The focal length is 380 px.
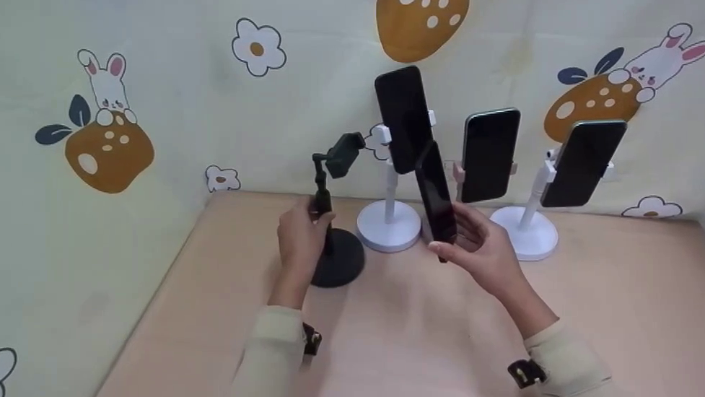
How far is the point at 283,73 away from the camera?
2.033 ft

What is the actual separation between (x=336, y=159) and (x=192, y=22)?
32.3 centimetres

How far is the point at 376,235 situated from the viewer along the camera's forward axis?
715mm

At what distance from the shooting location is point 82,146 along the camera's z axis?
1.655 ft

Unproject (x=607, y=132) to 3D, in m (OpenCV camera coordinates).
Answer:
(0.329, -0.084, 0.490)

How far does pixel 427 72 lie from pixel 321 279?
382mm

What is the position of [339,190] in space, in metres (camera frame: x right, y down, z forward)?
(-0.029, -0.017, 0.816)

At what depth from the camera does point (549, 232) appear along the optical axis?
710 millimetres

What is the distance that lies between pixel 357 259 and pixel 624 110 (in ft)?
1.59

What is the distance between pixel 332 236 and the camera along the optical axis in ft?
2.37

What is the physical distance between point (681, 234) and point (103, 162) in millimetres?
1004

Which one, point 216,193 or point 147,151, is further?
point 216,193

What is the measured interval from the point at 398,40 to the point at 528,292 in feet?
1.20

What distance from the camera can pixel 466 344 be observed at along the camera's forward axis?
0.57 metres

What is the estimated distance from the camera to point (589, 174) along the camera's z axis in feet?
1.74

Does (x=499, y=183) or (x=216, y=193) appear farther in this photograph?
(x=216, y=193)

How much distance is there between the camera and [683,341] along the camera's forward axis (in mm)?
553

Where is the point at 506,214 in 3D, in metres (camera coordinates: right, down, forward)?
(0.306, 0.032, 0.746)

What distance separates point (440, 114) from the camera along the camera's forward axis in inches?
22.56

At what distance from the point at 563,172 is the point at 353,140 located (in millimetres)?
296
